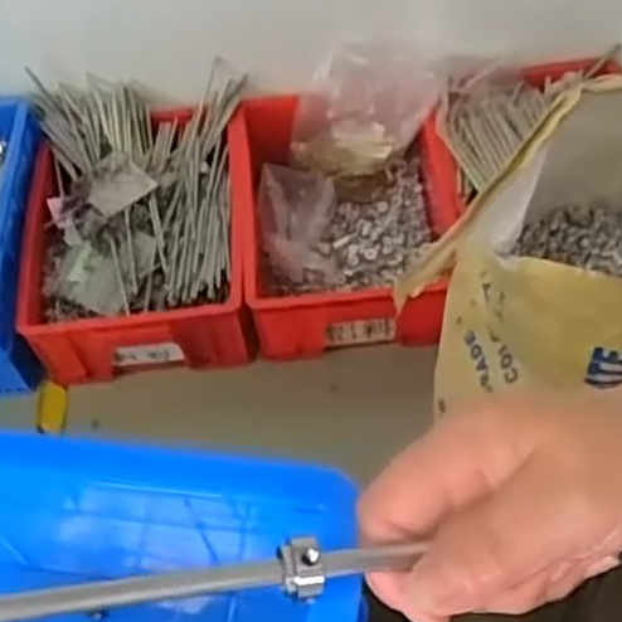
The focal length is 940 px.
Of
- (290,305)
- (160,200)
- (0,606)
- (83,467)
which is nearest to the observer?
(0,606)

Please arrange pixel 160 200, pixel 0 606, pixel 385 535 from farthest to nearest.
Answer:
pixel 160 200, pixel 385 535, pixel 0 606

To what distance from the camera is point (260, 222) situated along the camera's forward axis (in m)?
1.515

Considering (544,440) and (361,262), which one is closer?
(544,440)

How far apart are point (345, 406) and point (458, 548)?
109.8 centimetres

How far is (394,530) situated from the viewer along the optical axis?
29.3 cm

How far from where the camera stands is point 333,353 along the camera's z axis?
1.399 metres

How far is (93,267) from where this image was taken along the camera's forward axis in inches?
53.89

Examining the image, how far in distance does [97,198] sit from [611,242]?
78.5 cm

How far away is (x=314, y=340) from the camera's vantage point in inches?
53.40

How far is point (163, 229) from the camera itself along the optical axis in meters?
1.405

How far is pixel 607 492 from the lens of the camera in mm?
281

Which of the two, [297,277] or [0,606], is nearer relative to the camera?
[0,606]

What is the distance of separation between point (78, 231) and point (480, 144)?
0.623m

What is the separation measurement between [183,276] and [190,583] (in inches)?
43.04

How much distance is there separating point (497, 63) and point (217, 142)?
1.508ft

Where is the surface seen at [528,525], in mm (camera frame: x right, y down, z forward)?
(65, 64, 277)

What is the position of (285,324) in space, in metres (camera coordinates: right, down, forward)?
(-0.035, 0.019, 1.312)

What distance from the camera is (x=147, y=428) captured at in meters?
1.416

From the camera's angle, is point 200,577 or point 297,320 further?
point 297,320

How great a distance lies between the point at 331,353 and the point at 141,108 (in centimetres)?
50.4

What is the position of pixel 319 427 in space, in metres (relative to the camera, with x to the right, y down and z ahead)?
(0.014, 0.173, 1.391)

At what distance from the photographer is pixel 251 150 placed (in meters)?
1.535
